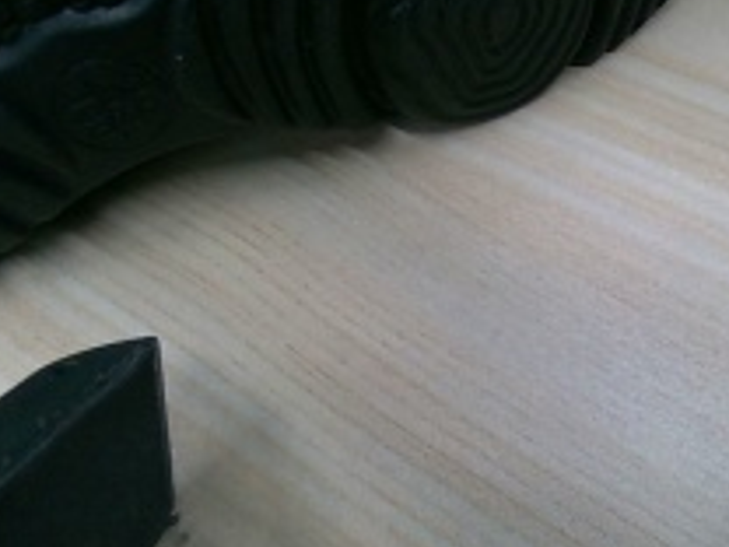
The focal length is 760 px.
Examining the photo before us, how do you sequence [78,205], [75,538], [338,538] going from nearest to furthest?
1. [75,538]
2. [338,538]
3. [78,205]

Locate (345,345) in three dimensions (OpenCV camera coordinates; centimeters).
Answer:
(-0.2, 1.0, 10.8)

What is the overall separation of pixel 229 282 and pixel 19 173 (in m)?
0.030

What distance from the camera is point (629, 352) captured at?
10.2 centimetres

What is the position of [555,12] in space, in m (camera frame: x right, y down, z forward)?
(0.028, -0.038, 0.110)

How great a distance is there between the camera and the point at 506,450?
0.320 feet

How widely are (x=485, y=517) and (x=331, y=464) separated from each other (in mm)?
21

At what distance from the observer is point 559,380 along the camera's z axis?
0.101m

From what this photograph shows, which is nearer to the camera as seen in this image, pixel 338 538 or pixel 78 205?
pixel 338 538

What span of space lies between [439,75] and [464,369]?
0.041 meters

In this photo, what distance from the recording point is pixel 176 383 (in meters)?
0.108

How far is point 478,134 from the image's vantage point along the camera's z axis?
0.402 ft

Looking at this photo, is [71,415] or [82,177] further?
[82,177]

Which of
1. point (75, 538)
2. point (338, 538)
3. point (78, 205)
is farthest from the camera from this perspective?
point (78, 205)

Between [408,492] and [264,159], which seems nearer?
[408,492]

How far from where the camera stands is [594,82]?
125mm

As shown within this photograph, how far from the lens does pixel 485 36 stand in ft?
0.351

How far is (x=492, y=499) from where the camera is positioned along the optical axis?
0.095m

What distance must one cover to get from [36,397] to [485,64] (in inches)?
2.90

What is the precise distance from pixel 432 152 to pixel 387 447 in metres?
0.048

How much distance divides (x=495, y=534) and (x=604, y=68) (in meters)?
0.079

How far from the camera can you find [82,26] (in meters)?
0.090

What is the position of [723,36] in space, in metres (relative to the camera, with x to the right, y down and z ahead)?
(0.062, -0.041, 0.127)
